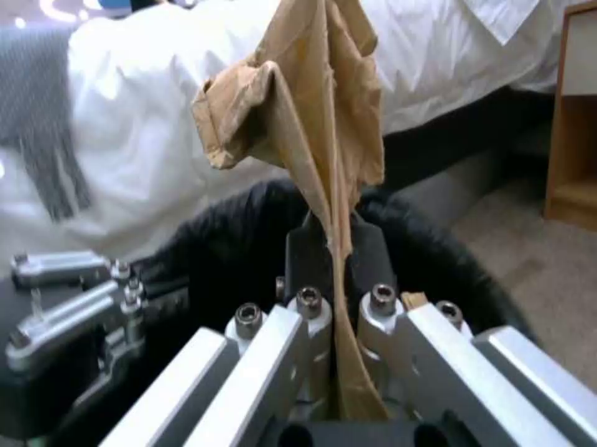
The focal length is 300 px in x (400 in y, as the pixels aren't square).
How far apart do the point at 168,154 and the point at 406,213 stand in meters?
0.399

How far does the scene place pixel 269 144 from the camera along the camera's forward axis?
4.70 inches

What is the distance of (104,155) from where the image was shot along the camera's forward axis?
41.8 centimetres

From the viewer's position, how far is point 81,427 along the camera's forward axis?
0.477ft

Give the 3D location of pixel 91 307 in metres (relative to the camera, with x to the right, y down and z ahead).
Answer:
(-0.103, 0.031, 0.148)

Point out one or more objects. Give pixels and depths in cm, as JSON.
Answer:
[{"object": "black-lined trash bin", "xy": [249, 242], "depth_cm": 19.6}]

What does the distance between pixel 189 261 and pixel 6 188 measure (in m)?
0.366

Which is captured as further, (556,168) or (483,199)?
(483,199)

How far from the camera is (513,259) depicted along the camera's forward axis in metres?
0.768

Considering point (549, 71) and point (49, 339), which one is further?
point (549, 71)

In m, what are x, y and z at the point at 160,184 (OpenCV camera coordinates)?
(-0.213, -0.046, 0.460)

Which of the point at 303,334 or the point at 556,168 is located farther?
the point at 556,168

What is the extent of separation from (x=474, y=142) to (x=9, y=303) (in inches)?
37.93

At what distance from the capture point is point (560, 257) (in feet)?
2.428

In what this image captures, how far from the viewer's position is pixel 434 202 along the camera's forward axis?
2.764 ft

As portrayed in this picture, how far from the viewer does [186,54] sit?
44.1cm

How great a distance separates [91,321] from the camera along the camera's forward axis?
0.477ft

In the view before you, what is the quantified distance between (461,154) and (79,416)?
2.991ft
